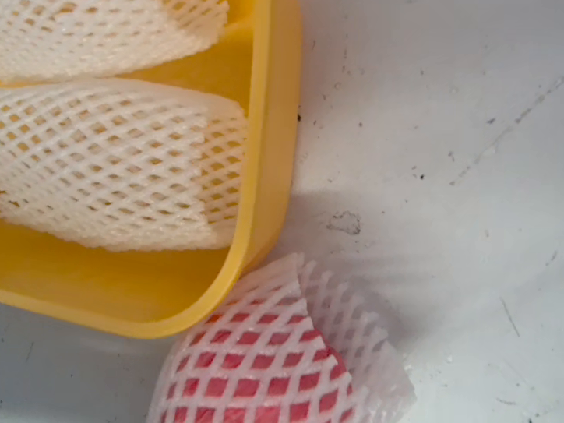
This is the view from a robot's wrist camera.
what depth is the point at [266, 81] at 17.1cm
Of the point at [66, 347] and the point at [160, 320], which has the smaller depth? The point at [160, 320]
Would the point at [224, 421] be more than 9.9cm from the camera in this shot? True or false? True
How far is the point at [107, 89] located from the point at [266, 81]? 8.5cm
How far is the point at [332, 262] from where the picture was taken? 23.3cm
